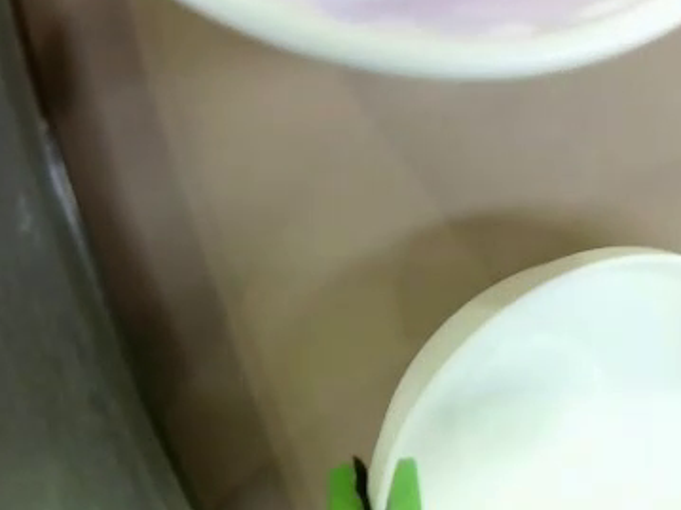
**Find out if the spot at pixel (10, 110) is farther than 80 millimetres from the camera**
yes

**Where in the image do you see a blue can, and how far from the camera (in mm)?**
blue can not visible

**How far is it from the bowl @ (596, 418) over to the spot at pixel (346, 344) (mm)? No need to be exact.**
69 millimetres

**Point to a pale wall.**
no pale wall in view

**Let me know the depth of the spot at pixel (499, 488). (in mm) No need to be exact.**
163 millimetres

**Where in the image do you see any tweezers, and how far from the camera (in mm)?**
not in view

